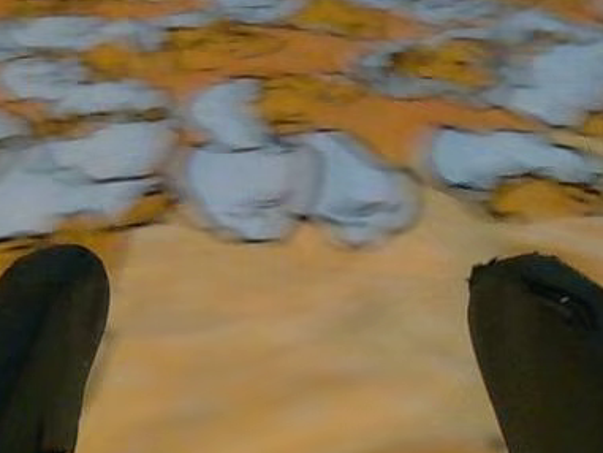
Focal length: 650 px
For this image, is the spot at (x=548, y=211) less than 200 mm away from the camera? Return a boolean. false
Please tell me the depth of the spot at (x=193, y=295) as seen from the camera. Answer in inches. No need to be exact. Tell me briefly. Relative to the camera, the spot at (x=193, y=295) sits at a depth of 14 in.
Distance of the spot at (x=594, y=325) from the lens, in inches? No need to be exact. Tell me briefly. The depth of the spot at (x=594, y=325) is 3 in.
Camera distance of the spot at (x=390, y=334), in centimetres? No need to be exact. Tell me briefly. Relative to the camera, the spot at (x=390, y=334) sits at a depth of 28 cm.
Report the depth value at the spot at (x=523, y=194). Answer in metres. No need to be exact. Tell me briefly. Relative to the camera, the spot at (x=523, y=194) sits at a depth of 0.46 m.
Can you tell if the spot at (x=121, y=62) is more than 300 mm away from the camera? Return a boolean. true
